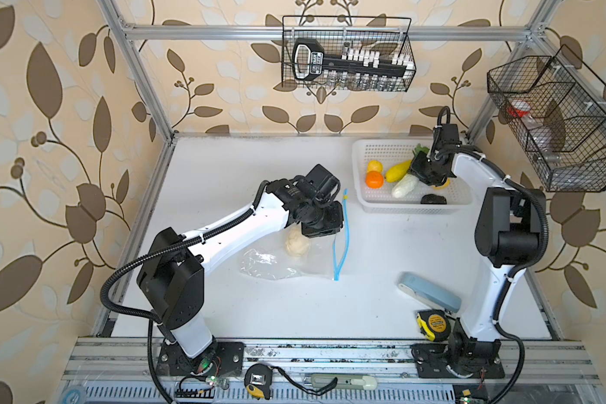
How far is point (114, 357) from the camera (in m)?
0.770
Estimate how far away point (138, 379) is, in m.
0.732
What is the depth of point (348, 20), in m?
0.923
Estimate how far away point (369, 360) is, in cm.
76.5
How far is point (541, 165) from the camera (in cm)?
66.4
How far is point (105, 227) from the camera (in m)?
0.895
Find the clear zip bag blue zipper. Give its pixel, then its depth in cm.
(292, 252), 89.3 cm
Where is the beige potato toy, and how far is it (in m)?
(297, 244), 0.884 m
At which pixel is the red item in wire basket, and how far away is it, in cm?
(517, 108), 82.3 cm
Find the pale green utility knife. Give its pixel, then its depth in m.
(317, 380), 0.722 m
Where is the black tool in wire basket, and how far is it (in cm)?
(310, 62), 85.9 cm
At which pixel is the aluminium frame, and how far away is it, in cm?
(130, 34), 93.0 cm
